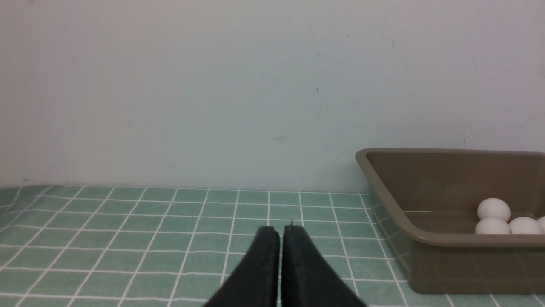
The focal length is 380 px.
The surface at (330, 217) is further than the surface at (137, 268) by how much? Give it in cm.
Depth difference is 12.8 centimetres.
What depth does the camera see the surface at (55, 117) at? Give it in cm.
Roughly 52.2 centimetres.
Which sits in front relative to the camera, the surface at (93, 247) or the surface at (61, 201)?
That's the surface at (93, 247).
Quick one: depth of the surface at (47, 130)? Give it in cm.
That's 52.9 centimetres.
